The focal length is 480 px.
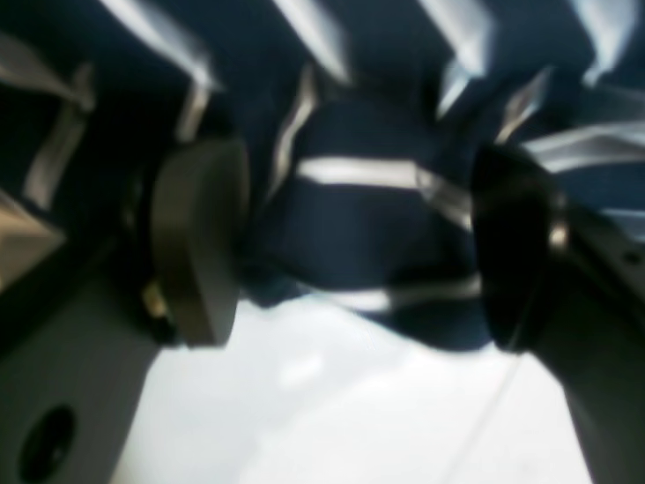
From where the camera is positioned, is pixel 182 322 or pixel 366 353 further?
pixel 366 353

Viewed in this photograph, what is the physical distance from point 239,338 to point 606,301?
129mm

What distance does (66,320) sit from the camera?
0.07 meters

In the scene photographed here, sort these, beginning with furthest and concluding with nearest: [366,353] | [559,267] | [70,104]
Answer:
[366,353], [70,104], [559,267]

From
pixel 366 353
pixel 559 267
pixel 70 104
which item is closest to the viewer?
pixel 559 267

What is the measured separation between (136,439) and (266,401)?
4.7 centimetres

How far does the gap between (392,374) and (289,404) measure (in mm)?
41

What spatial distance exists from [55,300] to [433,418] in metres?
0.17

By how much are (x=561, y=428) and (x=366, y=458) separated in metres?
0.09

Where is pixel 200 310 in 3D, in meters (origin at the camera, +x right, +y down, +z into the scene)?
(-0.022, 0.012, 0.091)

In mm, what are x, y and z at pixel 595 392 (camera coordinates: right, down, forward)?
(42, 23, 73)

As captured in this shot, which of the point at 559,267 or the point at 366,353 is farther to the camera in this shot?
the point at 366,353

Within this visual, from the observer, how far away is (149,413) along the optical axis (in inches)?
7.01

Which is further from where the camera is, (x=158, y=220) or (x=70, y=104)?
(x=70, y=104)

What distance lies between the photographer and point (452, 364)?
0.19 meters

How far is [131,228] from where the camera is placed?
0.280 ft

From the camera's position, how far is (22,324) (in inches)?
2.57

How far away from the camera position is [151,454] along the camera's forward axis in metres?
0.18

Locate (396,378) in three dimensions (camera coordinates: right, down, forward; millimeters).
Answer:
(30, 53, 190)

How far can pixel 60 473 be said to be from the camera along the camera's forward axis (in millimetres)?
71

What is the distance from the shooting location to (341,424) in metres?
0.19

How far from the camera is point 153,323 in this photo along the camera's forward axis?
9.3cm
